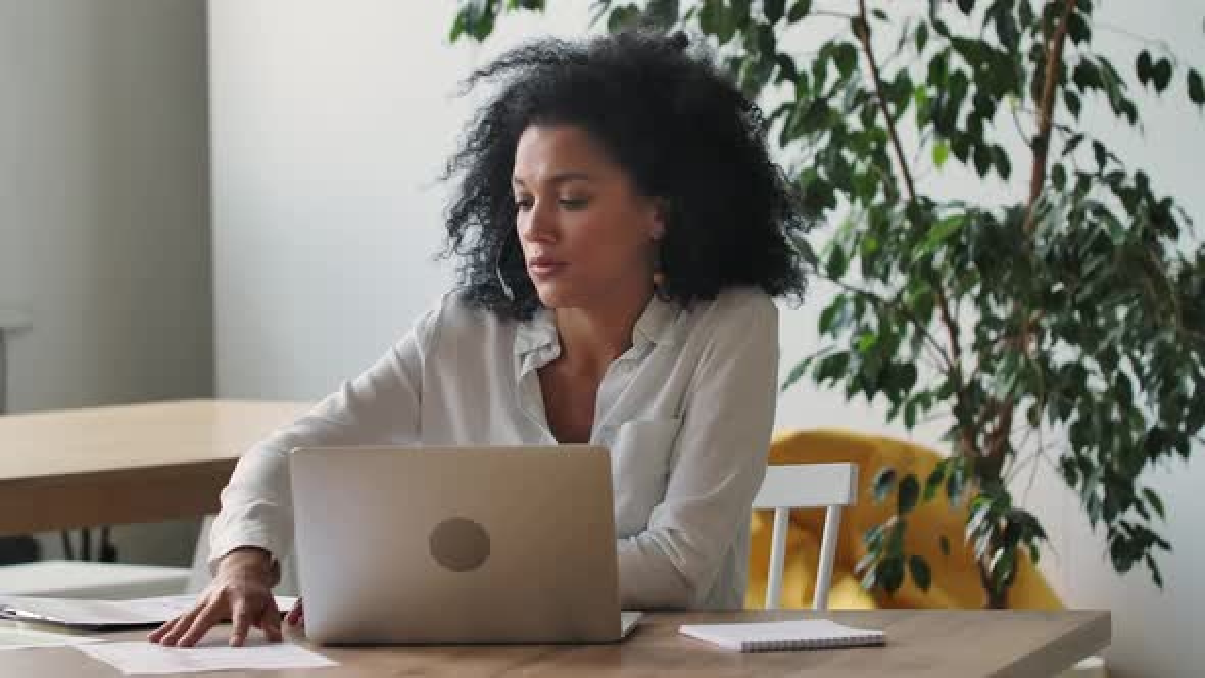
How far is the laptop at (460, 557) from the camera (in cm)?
313.9
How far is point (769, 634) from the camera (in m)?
3.166
